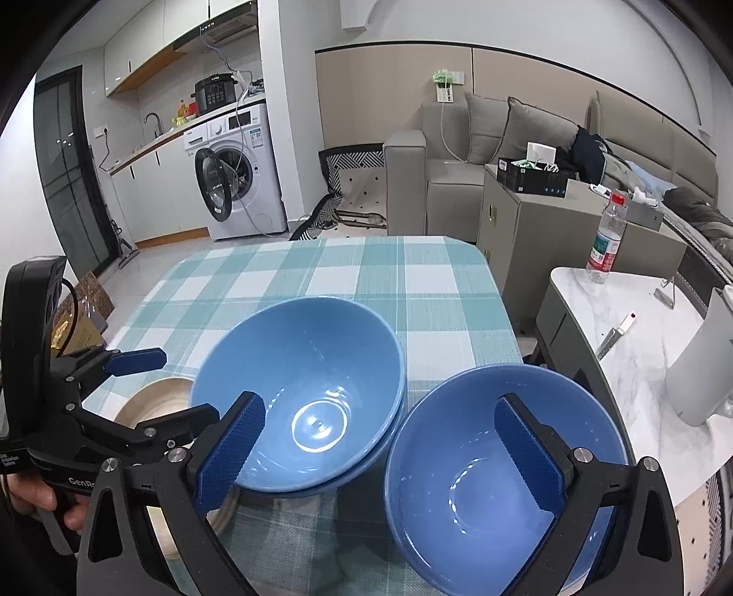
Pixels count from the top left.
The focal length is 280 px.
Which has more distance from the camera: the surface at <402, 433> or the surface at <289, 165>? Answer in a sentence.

Comparing the surface at <402, 433> and the surface at <289, 165>, the more distant object is the surface at <289, 165>.

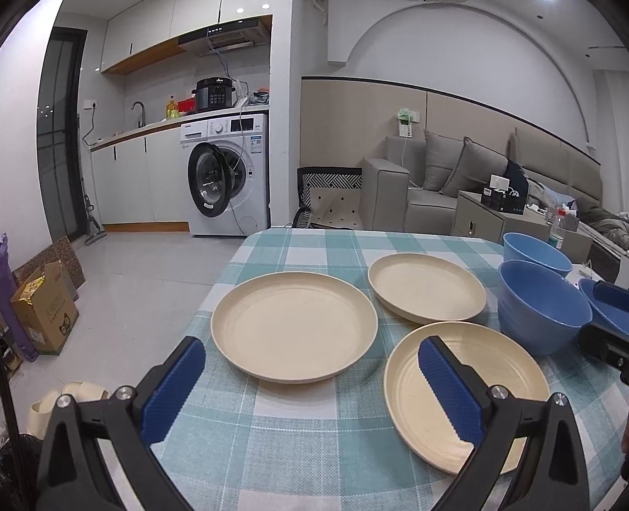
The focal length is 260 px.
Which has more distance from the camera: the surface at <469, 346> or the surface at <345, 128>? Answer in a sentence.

Comparing the surface at <469, 346> and the surface at <345, 128>, the more distant object is the surface at <345, 128>.

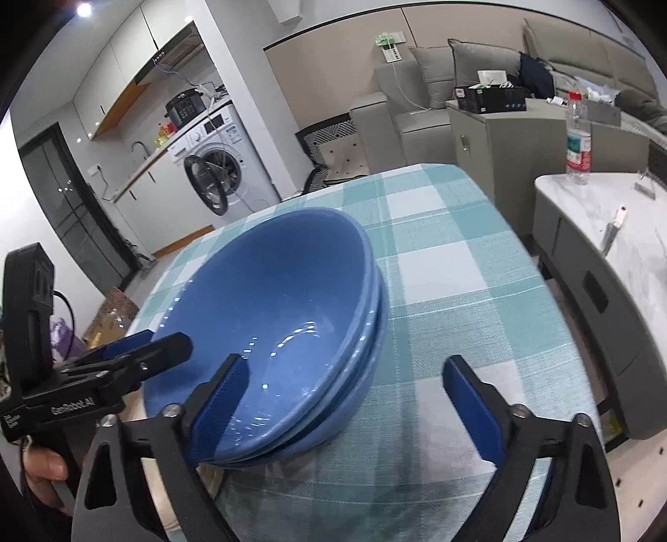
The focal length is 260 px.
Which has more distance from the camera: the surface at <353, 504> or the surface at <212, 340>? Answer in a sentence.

Comparing the surface at <353, 504> and the surface at <212, 340>, the more distant object is the surface at <212, 340>.

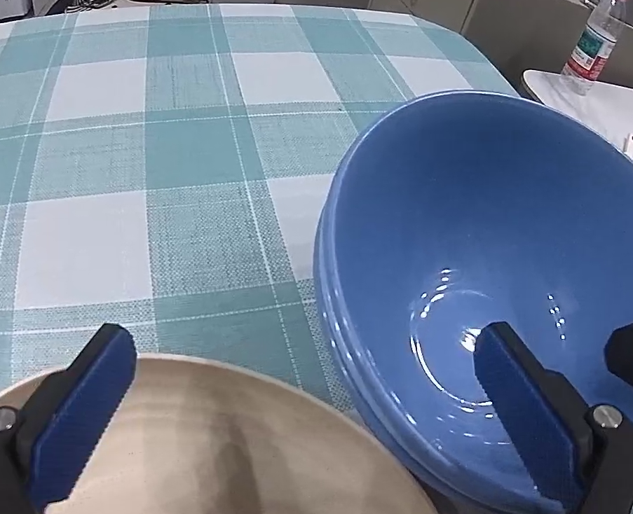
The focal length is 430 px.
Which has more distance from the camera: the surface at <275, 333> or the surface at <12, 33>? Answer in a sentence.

Comparing the surface at <275, 333> and the surface at <12, 33>, the more distant object is the surface at <12, 33>.

